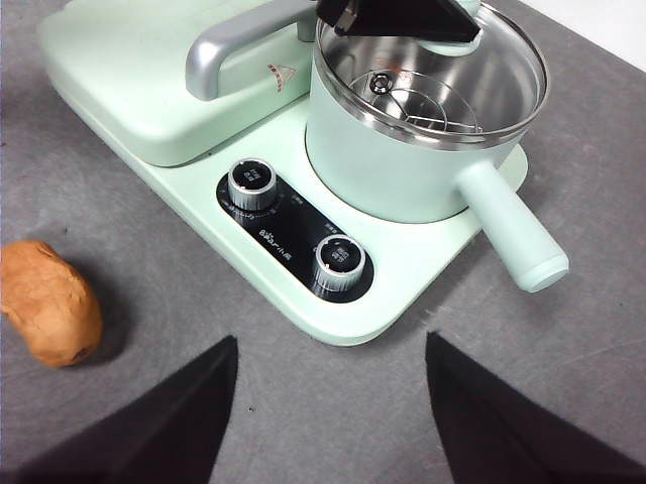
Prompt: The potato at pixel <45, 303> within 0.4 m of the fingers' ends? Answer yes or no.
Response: Yes.

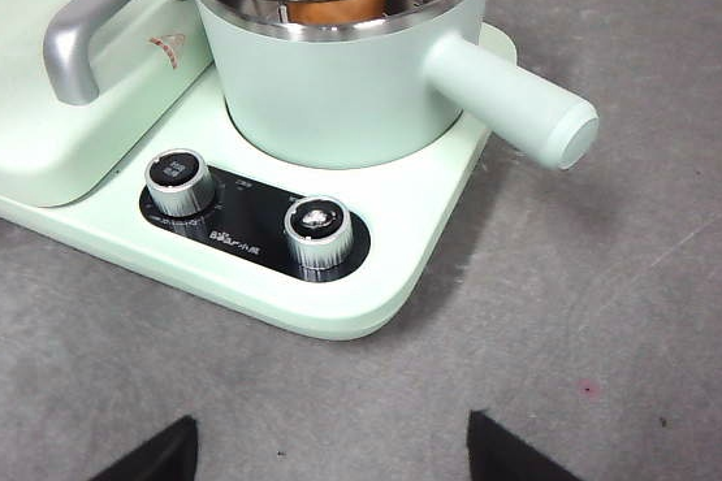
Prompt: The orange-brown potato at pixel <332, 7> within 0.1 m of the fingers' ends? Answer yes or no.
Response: No.

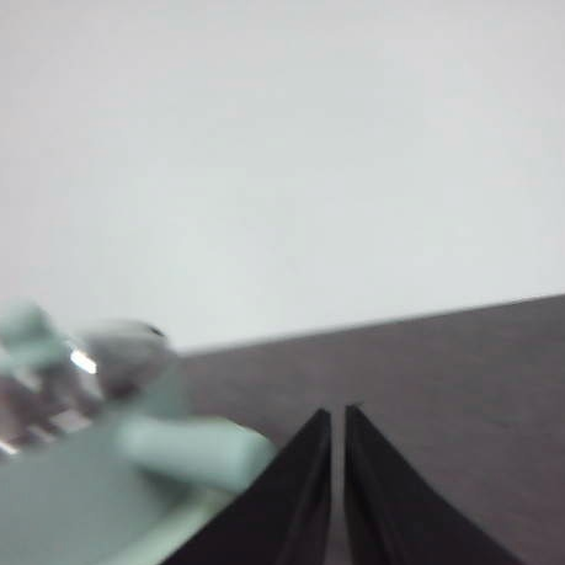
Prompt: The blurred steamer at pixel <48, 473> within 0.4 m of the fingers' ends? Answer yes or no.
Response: Yes.

